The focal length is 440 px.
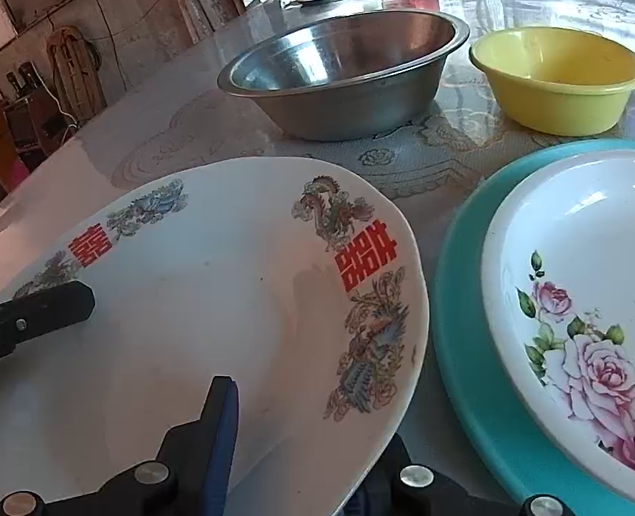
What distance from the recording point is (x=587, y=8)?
401 mm

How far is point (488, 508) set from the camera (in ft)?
0.23

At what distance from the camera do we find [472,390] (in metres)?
0.12

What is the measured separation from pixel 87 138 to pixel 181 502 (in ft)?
1.68

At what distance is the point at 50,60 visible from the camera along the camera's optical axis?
166.7 centimetres

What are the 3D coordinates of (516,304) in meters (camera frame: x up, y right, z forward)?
(-0.015, 0.066, 0.135)

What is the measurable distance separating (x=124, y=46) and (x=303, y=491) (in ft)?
6.19

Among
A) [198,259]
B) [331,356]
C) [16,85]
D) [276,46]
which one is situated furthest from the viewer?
[16,85]

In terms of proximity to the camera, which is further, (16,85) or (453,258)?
(16,85)

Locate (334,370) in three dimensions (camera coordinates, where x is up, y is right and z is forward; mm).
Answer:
(-31, 5, 118)

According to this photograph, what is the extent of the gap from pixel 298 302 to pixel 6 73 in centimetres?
275.0

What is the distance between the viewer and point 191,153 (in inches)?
13.06

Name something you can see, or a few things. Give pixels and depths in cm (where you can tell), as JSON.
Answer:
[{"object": "dragon plate", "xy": [185, 345], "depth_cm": 16.4}, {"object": "yellow bowl", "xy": [556, 77]}, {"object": "steel bowl", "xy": [349, 73]}, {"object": "teal plate", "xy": [463, 345], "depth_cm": 13.4}]

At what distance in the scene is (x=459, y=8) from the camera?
466 millimetres

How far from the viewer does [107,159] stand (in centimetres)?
39.0

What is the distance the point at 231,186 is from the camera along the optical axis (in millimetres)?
190

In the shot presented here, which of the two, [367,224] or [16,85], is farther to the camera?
[16,85]

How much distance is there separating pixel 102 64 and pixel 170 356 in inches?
75.88
